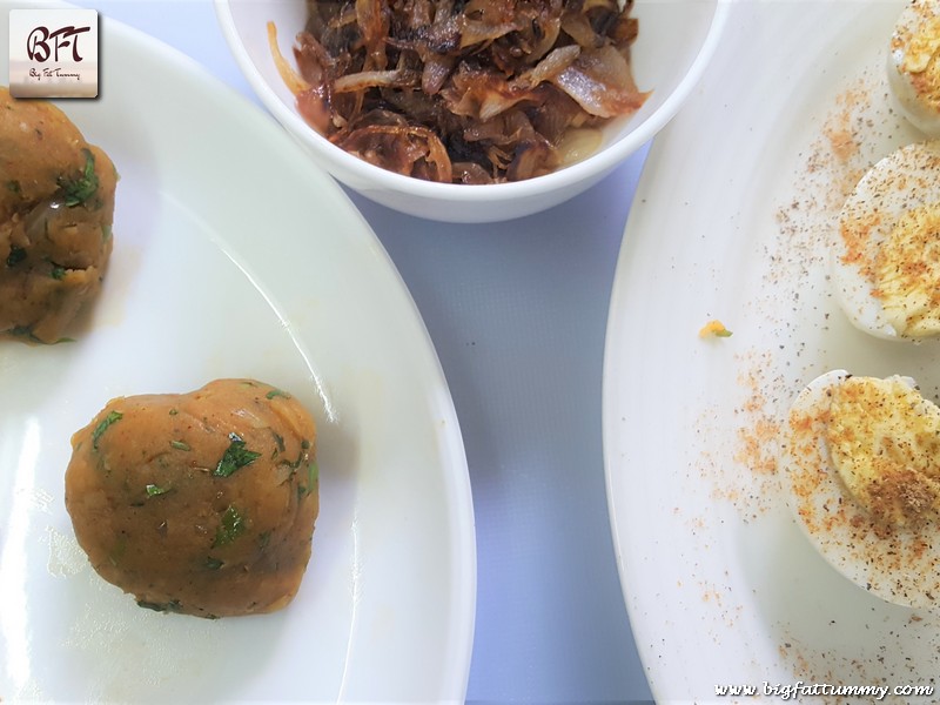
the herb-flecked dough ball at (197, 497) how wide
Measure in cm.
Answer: 5.2 centimetres
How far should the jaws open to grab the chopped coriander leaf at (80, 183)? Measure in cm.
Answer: 0.8 centimetres
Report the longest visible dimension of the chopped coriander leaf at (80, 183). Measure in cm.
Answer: 1.2 centimetres
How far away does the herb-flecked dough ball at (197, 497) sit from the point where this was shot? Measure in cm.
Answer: 21.4 centimetres
